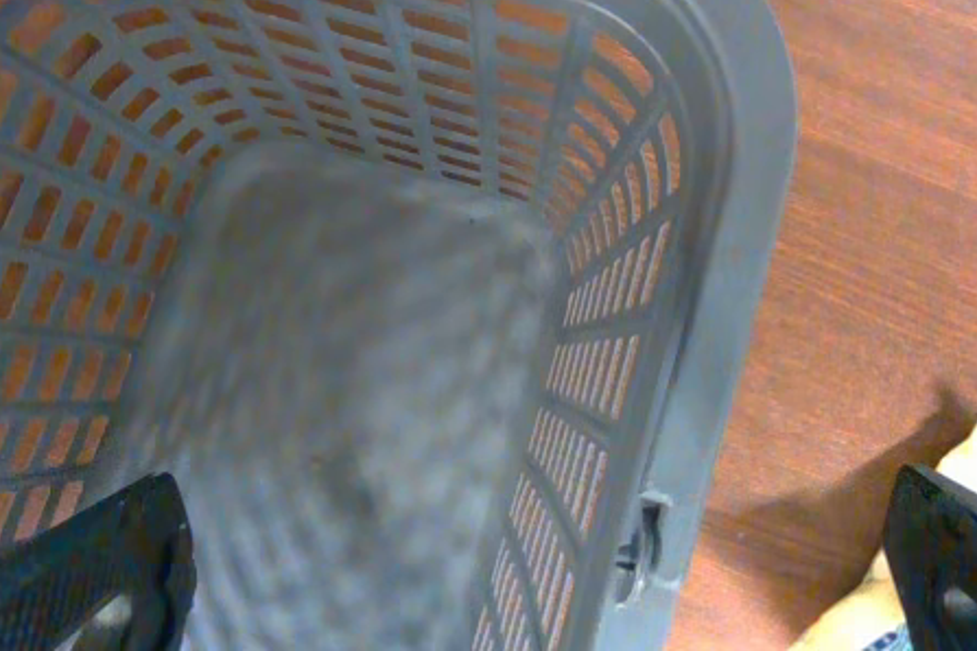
How far in the gripper's pointing direction does the grey basket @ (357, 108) lie beyond the fingertips?
Answer: ~28.3 cm
Hey, is the hand aimed at the grey basket to within about 4 cm? True or false?
Answer: false
